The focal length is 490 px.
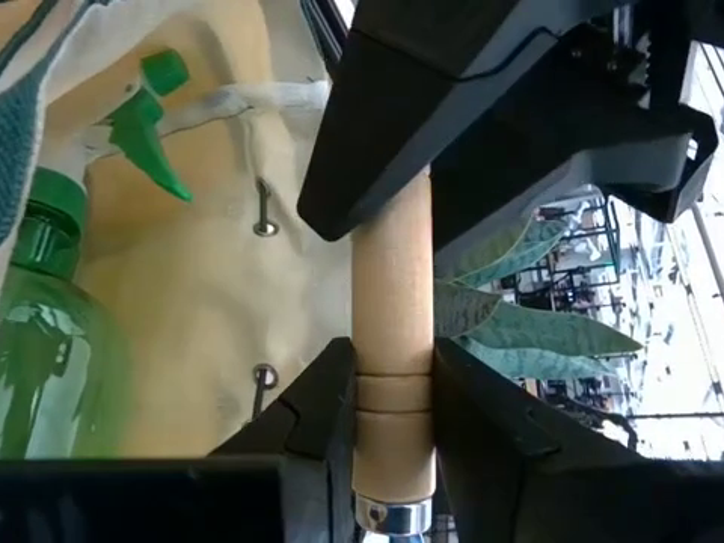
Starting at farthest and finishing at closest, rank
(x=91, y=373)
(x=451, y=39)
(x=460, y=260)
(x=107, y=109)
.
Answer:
(x=460, y=260) → (x=107, y=109) → (x=91, y=373) → (x=451, y=39)

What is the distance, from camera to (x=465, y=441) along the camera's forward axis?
0.08m

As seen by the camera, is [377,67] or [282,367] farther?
[282,367]

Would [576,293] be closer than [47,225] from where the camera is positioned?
No

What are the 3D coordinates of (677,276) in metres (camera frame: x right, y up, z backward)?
(2.610, -0.045, -4.150)

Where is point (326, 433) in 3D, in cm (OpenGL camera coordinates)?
(-0.5, -2.1, -6.3)

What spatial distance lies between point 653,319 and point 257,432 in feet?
15.88

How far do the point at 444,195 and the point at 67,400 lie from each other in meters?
0.13

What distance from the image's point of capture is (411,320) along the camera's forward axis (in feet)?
0.33

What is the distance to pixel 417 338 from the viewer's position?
0.10m

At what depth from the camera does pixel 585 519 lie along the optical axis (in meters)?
0.05

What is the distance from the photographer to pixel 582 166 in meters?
0.12

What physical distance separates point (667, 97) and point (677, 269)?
15.642ft

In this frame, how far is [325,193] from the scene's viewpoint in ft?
0.31

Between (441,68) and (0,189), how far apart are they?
0.07 m

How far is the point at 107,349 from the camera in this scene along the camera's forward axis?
17.6 centimetres

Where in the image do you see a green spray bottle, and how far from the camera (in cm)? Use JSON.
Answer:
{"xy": [38, 347], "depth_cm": 14.5}

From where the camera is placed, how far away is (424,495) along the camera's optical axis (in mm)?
97
